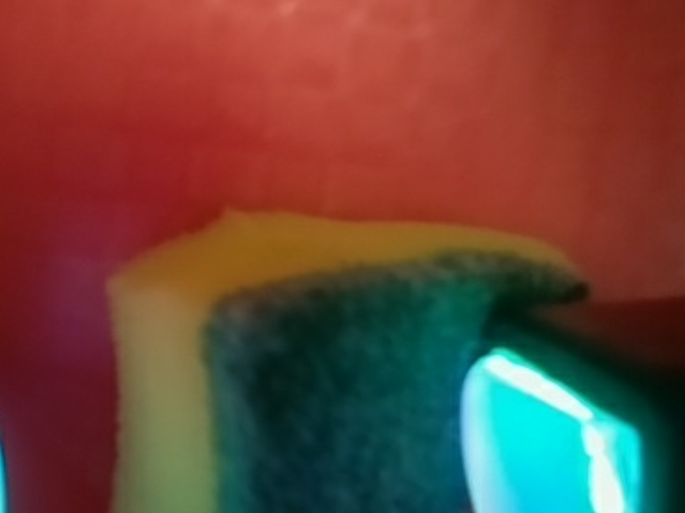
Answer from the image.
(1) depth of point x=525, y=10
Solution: approx. 8.5cm
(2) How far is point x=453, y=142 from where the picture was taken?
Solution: approx. 8.7cm
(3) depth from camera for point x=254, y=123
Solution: approx. 8.1cm
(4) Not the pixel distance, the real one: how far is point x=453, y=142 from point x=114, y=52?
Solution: approx. 4.8cm
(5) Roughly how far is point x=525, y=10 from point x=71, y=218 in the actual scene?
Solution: approx. 6.8cm
